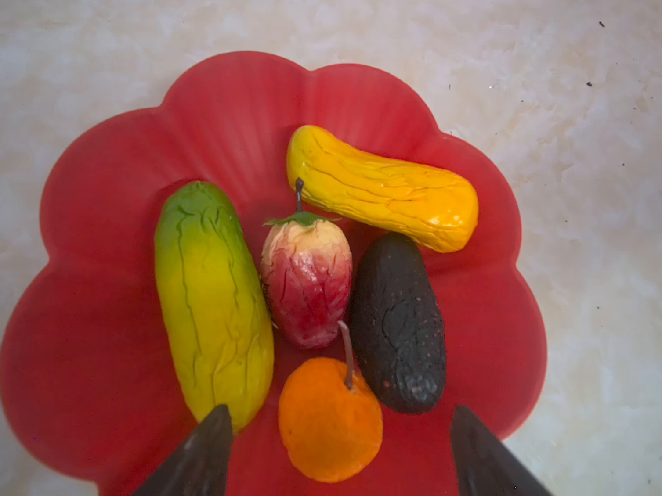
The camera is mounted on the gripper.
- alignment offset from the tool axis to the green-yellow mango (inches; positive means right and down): -2, +0
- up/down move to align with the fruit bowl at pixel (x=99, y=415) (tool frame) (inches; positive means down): +1
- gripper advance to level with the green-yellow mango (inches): 2
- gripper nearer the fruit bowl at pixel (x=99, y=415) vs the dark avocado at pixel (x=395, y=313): dark avocado
